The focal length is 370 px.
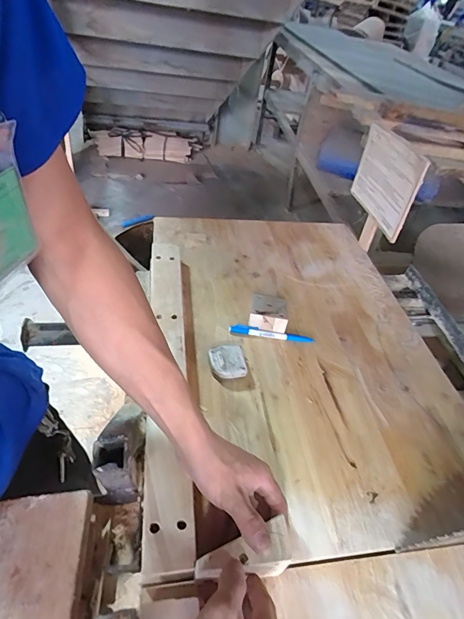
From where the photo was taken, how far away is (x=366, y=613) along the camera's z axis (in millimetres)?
360

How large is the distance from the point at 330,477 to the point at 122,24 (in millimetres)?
1895

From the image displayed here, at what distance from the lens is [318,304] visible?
27.00 inches

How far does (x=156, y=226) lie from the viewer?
82.1cm

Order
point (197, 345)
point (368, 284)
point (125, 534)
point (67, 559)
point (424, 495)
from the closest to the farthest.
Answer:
point (67, 559) < point (125, 534) < point (424, 495) < point (197, 345) < point (368, 284)

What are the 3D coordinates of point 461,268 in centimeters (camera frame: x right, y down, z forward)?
(80.2, -14.5, 130.6)

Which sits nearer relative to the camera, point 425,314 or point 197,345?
point 197,345

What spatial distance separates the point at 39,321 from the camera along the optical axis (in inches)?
25.28

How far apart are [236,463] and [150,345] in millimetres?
140

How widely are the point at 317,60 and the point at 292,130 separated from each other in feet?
1.974

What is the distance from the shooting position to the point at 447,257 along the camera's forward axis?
4.419 ft

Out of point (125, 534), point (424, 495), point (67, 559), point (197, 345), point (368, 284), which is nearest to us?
point (67, 559)

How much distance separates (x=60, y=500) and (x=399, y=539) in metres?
0.362

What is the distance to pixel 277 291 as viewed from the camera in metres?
0.698

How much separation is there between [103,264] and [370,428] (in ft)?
1.321

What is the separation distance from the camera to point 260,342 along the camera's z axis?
599mm

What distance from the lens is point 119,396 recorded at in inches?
52.03

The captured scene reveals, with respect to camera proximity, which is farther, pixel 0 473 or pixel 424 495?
pixel 424 495

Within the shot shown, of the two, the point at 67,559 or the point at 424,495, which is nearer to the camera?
the point at 67,559

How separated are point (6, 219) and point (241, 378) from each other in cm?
38.5

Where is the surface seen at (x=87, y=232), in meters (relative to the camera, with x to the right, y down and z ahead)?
(-0.128, -0.068, 0.331)

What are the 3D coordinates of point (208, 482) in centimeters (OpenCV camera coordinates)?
(-2.2, 16.3, 35.1)

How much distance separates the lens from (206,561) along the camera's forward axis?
1.067 ft
